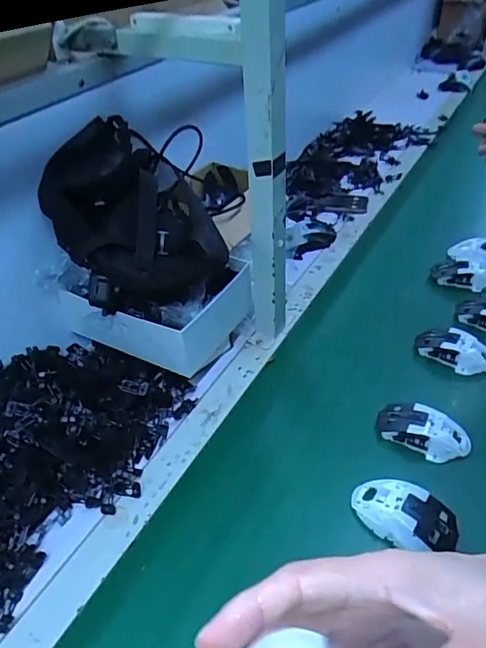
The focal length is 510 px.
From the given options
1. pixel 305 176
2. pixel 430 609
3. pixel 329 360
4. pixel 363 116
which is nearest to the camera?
pixel 430 609

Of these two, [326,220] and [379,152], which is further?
[379,152]

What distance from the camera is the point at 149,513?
24.20 inches

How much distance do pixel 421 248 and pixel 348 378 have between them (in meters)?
0.398

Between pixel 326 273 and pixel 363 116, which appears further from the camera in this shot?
pixel 363 116

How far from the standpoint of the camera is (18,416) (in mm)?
633

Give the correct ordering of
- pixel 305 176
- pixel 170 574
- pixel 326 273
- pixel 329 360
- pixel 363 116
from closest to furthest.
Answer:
pixel 170 574 → pixel 329 360 → pixel 326 273 → pixel 305 176 → pixel 363 116

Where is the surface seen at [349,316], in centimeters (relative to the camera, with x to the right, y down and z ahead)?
(19.5, -1.4, 93.1)

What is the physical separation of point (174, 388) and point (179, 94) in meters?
0.474

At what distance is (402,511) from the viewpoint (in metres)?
0.554

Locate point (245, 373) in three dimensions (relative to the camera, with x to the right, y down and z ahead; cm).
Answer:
(0.4, 7.6, 78.3)

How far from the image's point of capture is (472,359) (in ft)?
2.432

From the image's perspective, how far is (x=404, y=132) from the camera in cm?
144.2

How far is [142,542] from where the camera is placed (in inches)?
23.20

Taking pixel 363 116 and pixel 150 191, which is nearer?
pixel 150 191

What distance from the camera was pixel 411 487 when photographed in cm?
57.5

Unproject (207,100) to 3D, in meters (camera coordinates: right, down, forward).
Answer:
(-0.055, -0.350, 0.793)

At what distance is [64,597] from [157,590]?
99 millimetres

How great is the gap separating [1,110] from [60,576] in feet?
2.191

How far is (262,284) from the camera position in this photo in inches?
31.47

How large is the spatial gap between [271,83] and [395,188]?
27.83 inches

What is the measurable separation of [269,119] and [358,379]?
0.438m

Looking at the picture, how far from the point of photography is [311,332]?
0.883 meters
